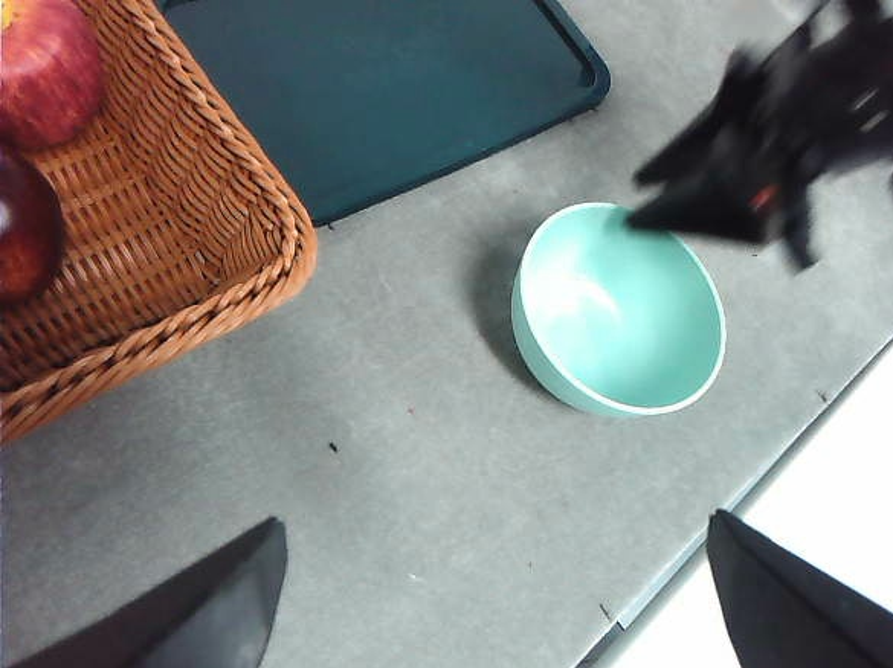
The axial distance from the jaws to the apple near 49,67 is 0.196m.
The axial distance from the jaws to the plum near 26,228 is 0.156m.
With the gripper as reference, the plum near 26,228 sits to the left.
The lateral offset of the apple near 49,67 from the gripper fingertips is 0.181m to the left.
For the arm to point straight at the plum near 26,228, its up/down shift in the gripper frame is 0.029m up.
